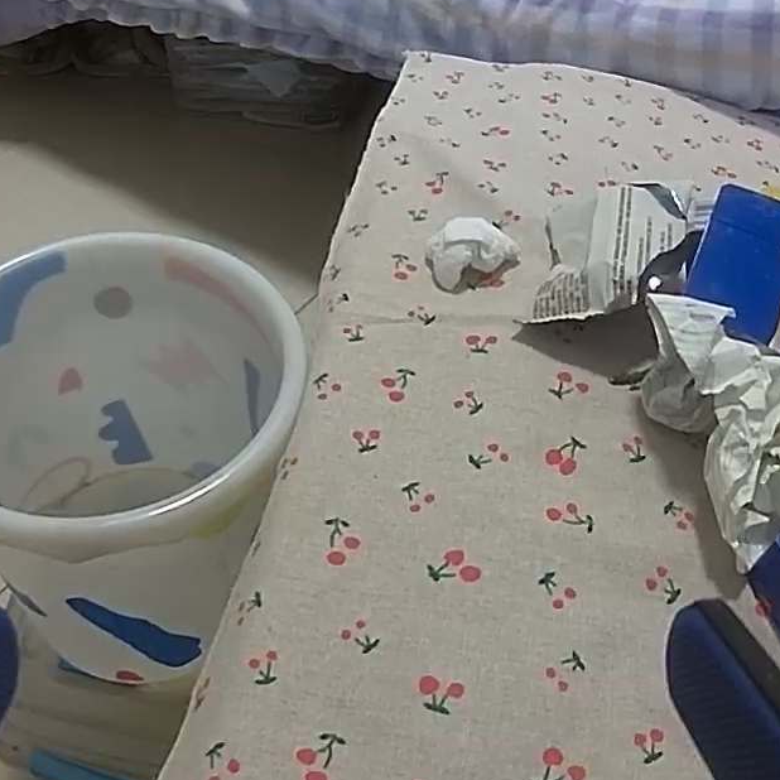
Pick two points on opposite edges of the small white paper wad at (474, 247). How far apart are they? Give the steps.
Real size ≈ 4.0 cm
Endpoints: (428, 266), (507, 235)
Apparent size = √((507 - 428)² + (266 - 235)²) = 85 px
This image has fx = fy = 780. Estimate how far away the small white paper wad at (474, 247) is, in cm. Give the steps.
Depth = focal length · real size / apparent size = 780 · 4.0 / 85 = 36.7 cm
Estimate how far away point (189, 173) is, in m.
1.008
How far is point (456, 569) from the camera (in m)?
0.251
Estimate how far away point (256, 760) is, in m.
0.210
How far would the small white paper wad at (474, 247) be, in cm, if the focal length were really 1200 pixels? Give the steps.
Depth = focal length · real size / apparent size = 1200 · 4.0 / 85 = 56.5 cm
